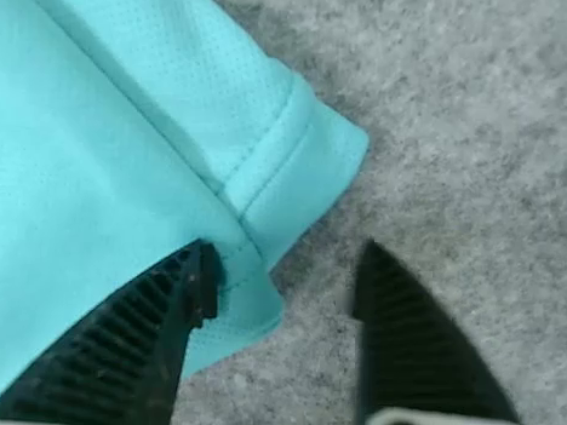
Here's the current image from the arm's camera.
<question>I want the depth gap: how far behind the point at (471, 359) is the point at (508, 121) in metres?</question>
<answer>About 0.038 metres.</answer>
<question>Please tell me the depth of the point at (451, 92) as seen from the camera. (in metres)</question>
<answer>Close to 0.128 metres.</answer>
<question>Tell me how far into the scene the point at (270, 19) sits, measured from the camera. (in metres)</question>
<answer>Looks like 0.119 metres.</answer>
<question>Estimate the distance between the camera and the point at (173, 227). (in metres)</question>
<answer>0.128 metres or so.</answer>
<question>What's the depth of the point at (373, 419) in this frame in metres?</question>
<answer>0.081 metres from the camera.</answer>
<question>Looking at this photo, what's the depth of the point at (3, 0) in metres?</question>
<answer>Looks like 0.106 metres.</answer>
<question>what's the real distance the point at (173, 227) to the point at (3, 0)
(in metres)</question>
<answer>Around 0.059 metres.</answer>
